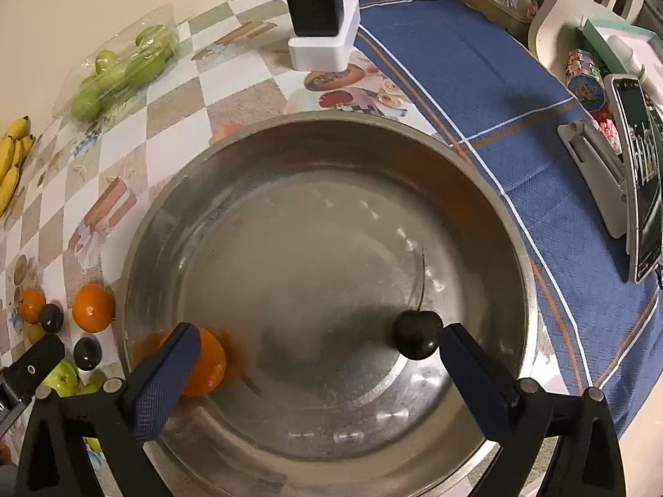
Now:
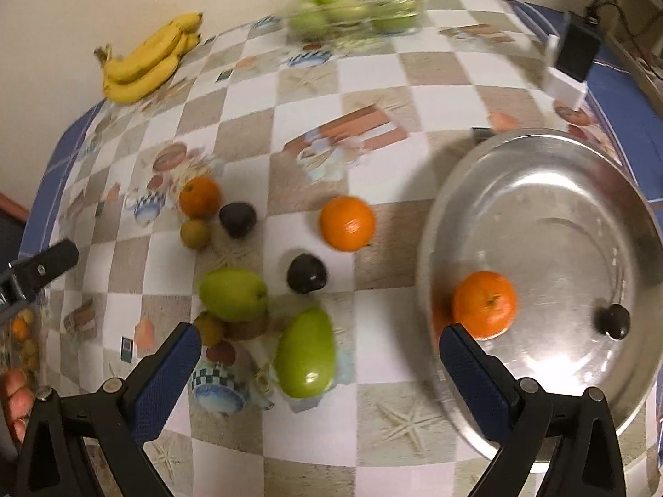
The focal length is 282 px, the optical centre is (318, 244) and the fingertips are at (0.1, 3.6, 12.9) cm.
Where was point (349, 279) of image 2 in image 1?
[114, 351]
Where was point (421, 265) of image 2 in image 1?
[120, 341]
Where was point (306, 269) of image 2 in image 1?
[81, 352]
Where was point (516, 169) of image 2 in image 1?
[220, 194]
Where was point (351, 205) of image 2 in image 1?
[85, 292]
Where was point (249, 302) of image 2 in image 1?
[60, 384]
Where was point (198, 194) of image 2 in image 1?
[28, 304]
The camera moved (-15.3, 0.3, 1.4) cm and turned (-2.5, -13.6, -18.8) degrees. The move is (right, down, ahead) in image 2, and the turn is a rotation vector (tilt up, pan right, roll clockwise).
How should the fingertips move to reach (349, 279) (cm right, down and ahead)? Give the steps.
Same point in image 1: (114, 351)
Lens distortion: too large to triangulate
Depth ≈ 18.7 cm
Right of the camera = (x - centre x) · depth / focal length = (349 - 318) · 18.7 / 282 = 2.1 cm
Down from the camera = (y - centre y) · depth / focal length = (279 - 244) · 18.7 / 282 = 2.3 cm
From the fingertips = (right, down, depth) - fingertips = (2.1, 2.3, 18.7) - (0.1, 3.6, 12.9) = (2.0, -1.3, 5.8) cm
Between the fingers? no
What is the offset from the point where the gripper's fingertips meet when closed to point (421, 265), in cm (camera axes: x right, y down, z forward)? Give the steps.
Same point in image 1: (120, 341)
Lens distortion: too large to triangulate
Depth ≈ 14.6 cm
Right of the camera ≈ 5.6 cm
Down from the camera ≈ 1.1 cm
From the fingertips = (right, down, depth) - fingertips = (5.6, 1.1, 14.6) - (0.1, 3.6, 12.9) = (5.5, -2.5, 1.7) cm
Between the fingers? no
